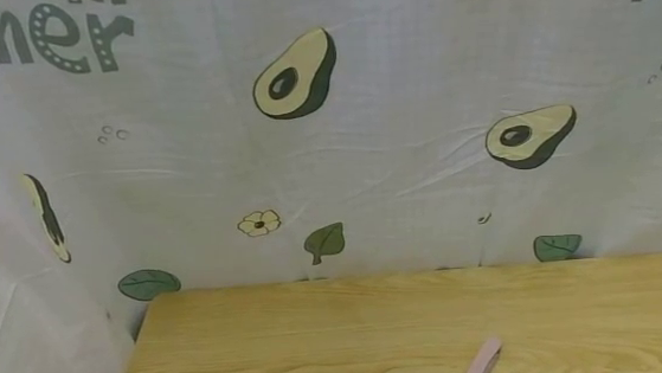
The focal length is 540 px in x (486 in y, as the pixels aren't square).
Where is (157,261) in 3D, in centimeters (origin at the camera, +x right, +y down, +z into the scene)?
(-25.5, 12.4, 80.3)

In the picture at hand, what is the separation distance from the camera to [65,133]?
62.2 centimetres

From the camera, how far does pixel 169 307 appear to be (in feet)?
2.693

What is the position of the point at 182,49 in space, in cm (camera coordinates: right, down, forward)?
(-13.8, -13.9, 55.3)

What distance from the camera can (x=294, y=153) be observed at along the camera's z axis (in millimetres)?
644

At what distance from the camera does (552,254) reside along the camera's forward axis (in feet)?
2.537

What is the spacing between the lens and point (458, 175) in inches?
26.54

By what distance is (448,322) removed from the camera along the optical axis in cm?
72.0

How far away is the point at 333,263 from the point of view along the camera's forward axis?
81.0 cm

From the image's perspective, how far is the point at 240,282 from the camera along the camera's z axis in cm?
84.2

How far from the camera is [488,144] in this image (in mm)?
645

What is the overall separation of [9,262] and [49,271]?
0.187ft

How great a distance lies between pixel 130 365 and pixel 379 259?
39.2 centimetres

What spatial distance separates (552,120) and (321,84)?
9.82 inches

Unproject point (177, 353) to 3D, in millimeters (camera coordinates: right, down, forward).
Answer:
(-217, 261, 746)

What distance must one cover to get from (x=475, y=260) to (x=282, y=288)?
300 mm
